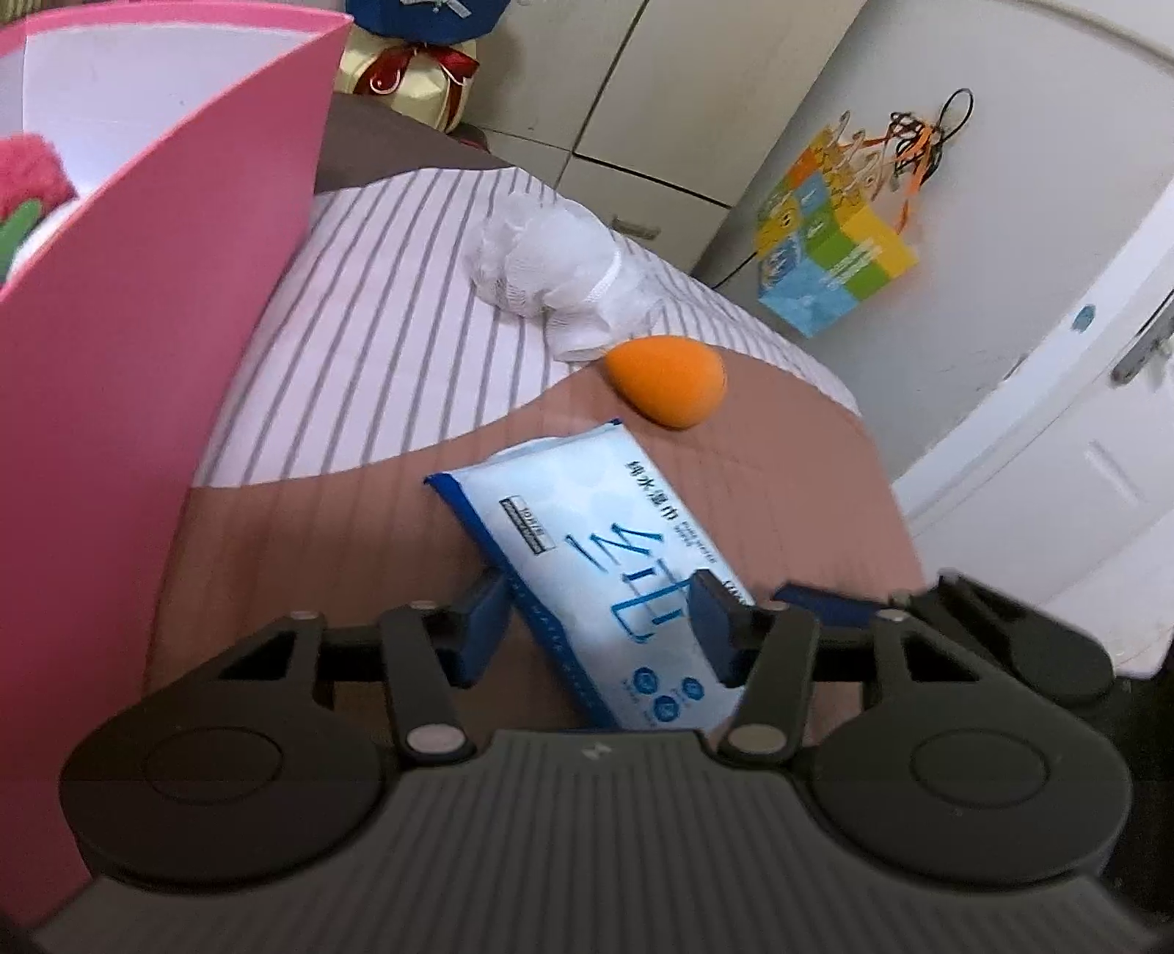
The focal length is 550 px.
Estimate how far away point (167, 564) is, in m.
0.119
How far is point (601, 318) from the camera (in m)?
0.222
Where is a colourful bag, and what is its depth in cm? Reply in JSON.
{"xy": [830, 243], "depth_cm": 57.0}
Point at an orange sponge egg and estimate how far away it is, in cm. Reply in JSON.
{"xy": [666, 380], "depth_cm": 22.3}
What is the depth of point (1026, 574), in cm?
83.7
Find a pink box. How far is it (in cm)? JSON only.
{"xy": [147, 353], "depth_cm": 8.7}
